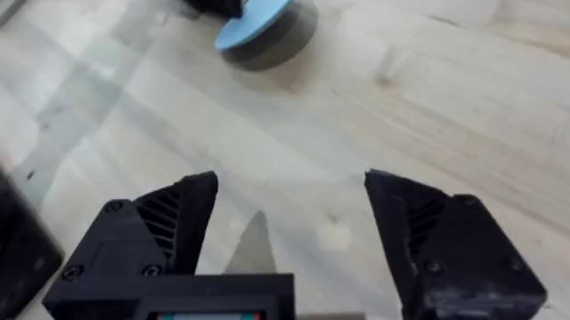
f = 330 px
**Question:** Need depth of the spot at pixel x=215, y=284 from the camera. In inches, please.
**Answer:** 4.0 inches

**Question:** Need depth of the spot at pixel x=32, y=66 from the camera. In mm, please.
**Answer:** 442 millimeters

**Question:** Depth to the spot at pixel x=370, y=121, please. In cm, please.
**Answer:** 28.1 centimeters

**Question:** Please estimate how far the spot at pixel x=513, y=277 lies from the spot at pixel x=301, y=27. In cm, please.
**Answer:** 29.1 centimeters

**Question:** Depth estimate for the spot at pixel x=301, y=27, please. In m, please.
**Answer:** 0.348 meters

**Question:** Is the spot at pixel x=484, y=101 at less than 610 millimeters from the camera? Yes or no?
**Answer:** yes

